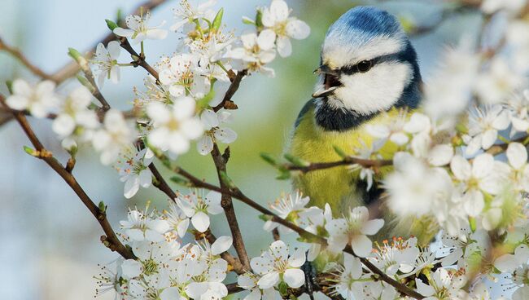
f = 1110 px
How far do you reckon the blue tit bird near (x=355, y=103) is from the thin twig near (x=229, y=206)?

Looks like 8.0 cm.

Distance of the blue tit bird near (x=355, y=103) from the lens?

Around 30.4 cm.

